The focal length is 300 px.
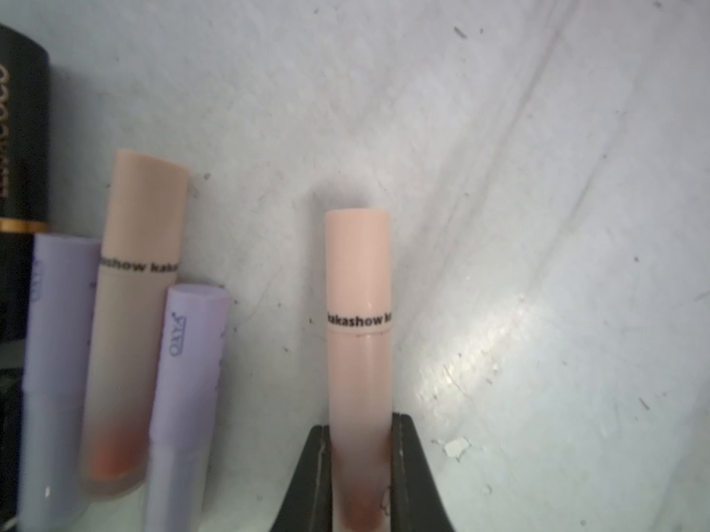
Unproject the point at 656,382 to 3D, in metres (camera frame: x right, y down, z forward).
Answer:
(0.101, 0.037, 0.105)

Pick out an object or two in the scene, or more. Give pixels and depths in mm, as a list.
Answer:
- lavender tubes [187, 391]: 82 mm
- pale pink tube [357, 322]: 76 mm
- beige tube [137, 299]: 79 mm

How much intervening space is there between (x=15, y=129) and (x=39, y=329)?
49mm

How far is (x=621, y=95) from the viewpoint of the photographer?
9.6cm

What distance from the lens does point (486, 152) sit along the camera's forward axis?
94 mm

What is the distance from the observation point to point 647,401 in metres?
0.105

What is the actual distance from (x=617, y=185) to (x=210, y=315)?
0.130 meters

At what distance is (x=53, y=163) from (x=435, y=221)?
0.115 metres

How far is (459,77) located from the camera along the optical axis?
9.2 centimetres

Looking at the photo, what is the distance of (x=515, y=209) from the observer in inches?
3.79

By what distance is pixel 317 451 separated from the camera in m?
0.077

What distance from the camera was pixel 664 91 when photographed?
3.84 inches

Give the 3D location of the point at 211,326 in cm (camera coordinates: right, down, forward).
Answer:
(-4.1, 1.6, 8.3)

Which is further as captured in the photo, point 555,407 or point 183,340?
point 555,407

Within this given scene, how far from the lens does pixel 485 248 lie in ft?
0.317

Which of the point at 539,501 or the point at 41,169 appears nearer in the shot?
the point at 41,169

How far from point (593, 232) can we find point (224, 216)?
11.6 cm
